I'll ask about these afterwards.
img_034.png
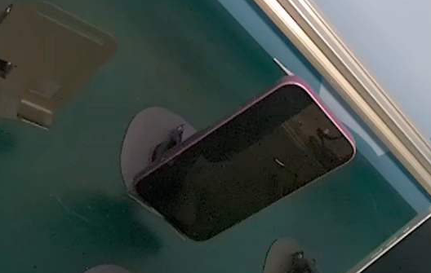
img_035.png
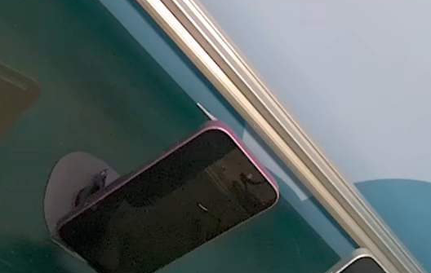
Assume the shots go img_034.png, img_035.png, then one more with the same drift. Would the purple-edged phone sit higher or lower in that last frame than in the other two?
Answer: lower
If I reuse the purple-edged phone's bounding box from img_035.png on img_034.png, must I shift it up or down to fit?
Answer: up
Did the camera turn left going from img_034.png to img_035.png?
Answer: no
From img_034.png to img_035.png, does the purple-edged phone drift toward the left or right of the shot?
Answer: left
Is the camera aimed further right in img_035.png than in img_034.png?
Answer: yes
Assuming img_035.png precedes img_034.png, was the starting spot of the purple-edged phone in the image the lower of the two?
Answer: yes
